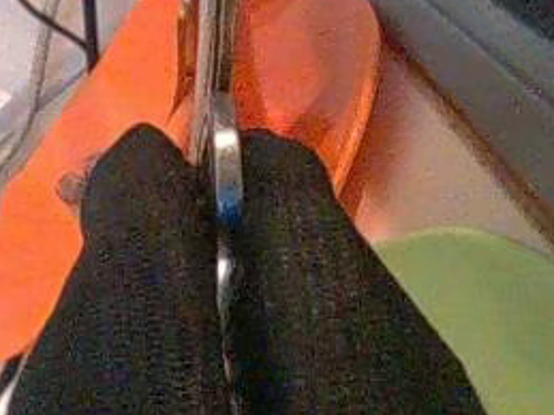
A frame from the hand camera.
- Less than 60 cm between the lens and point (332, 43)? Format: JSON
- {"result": true}
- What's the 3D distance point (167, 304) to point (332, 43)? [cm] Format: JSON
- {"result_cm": 26.6}
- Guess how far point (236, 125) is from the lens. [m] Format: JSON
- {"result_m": 0.093}
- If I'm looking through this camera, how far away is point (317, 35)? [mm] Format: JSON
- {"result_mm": 336}
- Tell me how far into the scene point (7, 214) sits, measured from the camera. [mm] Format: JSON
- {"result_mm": 400}
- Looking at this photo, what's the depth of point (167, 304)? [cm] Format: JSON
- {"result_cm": 6.9}
